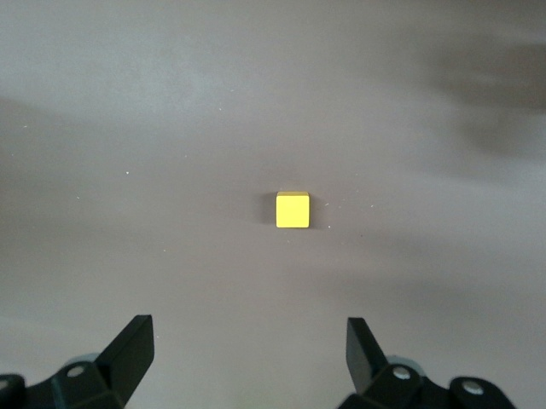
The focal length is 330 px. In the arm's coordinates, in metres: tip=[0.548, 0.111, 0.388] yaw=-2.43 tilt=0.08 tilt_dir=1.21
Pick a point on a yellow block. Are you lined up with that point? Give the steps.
Yellow block: at (293, 204)
Going straight down, the gripper lands at: (282, 209)
Error right in the image ~ 0.016 m
Error up in the image ~ 0.008 m
Image right, in the arm's axes = (cos(yaw), sin(yaw)) = (cos(-2.43), sin(-2.43)) = (-0.757, -0.653)
Image up, in the arm's axes = (-sin(yaw), cos(yaw)) = (0.653, -0.757)
Move = error right * image right + error up * image up = 0.016 * (-0.757, -0.653) + 0.008 * (0.653, -0.757) = (-0.007, -0.017) m
New position = tip + move = (0.548, 0.111) + (-0.007, -0.017) = (0.541, 0.094) m
Distance to move = sqrt((-0.007)**2 + (-0.017)**2) = 0.018 m
Lined up (within 0.02 m)? 0.018 < 0.02, so yes
